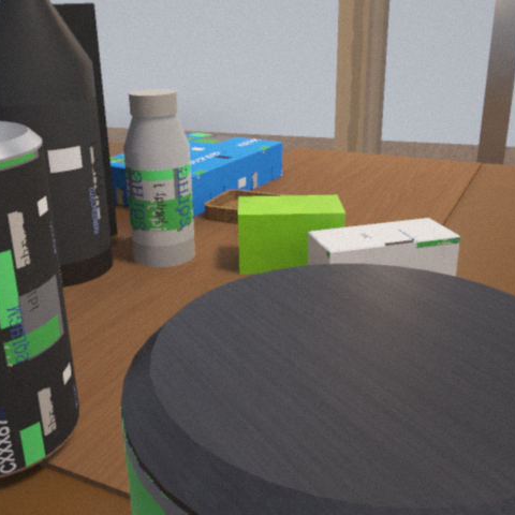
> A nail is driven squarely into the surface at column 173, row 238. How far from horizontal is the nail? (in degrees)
0
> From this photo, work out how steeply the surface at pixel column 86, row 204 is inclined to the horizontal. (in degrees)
90
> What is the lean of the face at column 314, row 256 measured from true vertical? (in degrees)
0
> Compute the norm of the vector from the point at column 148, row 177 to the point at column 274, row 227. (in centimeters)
8.4
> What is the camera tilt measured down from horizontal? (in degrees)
22
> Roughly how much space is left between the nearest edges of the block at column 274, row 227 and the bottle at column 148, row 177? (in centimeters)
3.1
